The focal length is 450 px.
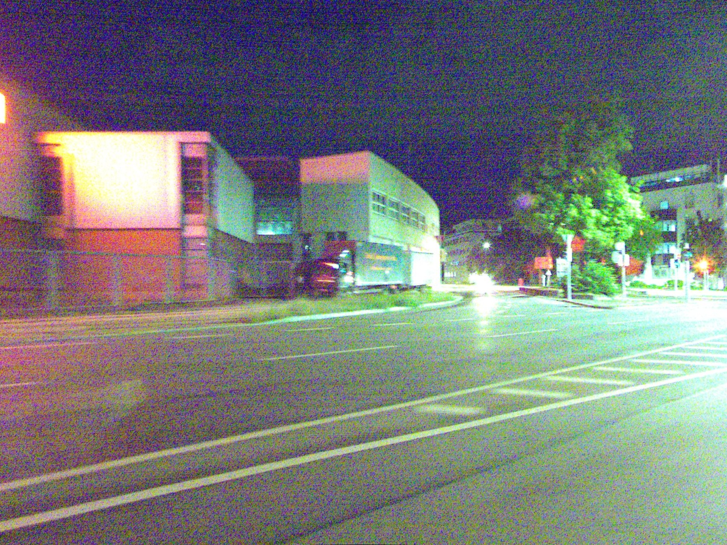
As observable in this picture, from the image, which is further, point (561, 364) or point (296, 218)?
point (296, 218)

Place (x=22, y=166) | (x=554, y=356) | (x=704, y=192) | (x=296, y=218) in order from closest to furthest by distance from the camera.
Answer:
(x=554, y=356) < (x=22, y=166) < (x=296, y=218) < (x=704, y=192)

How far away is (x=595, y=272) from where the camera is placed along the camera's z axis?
3309 centimetres

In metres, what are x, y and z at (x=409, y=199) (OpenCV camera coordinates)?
(4.95, -7.50, 48.08)

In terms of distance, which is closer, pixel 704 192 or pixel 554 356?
pixel 554 356

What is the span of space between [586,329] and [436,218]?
56776 millimetres

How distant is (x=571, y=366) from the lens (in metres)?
7.37

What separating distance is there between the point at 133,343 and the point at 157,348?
89 centimetres

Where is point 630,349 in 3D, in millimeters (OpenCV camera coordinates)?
(5466, 1514, 9100)

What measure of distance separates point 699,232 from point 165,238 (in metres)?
77.1

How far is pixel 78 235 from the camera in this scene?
26071 millimetres

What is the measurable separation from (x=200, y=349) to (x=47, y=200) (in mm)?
24052

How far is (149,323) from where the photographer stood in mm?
12793

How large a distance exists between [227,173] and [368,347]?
84.3 ft

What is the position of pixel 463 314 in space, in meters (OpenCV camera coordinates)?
(3.70, 1.50, 16.62)

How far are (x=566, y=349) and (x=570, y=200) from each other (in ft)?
85.8

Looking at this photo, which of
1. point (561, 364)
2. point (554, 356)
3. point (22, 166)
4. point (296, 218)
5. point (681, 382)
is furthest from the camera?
point (296, 218)

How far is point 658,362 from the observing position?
25.4 feet

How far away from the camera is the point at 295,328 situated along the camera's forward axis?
38.8ft

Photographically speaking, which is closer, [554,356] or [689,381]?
[689,381]

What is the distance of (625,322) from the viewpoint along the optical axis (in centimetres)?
1390

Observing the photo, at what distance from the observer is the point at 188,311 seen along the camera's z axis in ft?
57.0

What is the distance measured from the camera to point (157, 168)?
1034 inches
